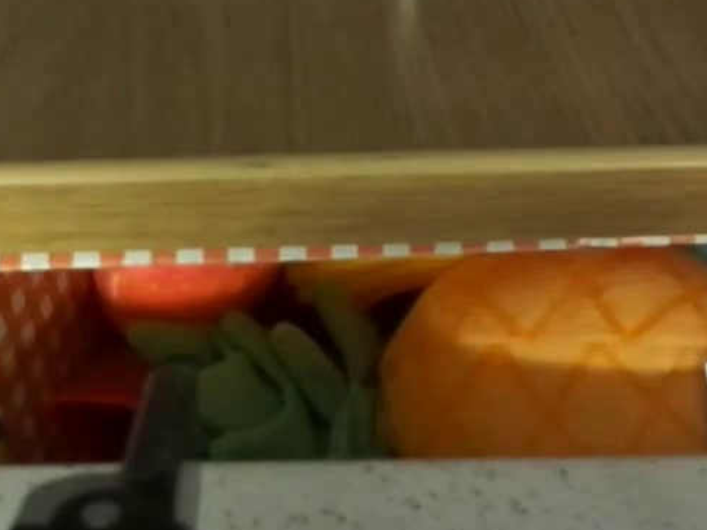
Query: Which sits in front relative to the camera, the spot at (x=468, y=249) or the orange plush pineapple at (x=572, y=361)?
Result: The spot at (x=468, y=249)
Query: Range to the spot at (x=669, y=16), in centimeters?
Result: Approx. 21.7 centimeters
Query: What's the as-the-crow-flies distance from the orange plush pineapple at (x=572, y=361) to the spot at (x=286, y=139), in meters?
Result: Approx. 0.097 meters
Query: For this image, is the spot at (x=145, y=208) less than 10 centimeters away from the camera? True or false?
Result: False
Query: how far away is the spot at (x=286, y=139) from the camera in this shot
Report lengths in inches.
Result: Approx. 7.0 inches
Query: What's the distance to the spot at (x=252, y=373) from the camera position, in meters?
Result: Approx. 0.260 meters
